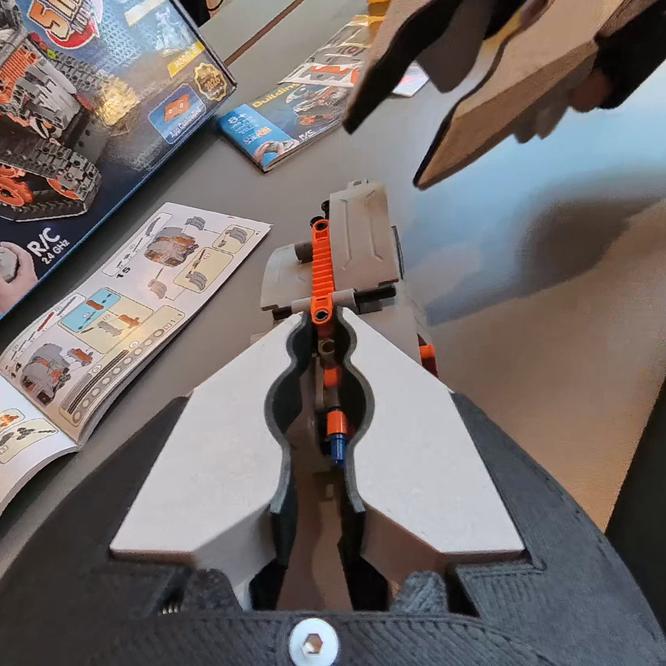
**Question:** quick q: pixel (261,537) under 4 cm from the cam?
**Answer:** No

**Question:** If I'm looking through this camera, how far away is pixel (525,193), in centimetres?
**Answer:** 24.8 cm

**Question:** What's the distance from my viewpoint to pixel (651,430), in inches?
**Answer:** 5.9 in

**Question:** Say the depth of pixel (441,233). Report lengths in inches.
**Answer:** 9.8 in

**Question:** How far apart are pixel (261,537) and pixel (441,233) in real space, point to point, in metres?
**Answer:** 0.215 m

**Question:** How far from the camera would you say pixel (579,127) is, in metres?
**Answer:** 0.268 m

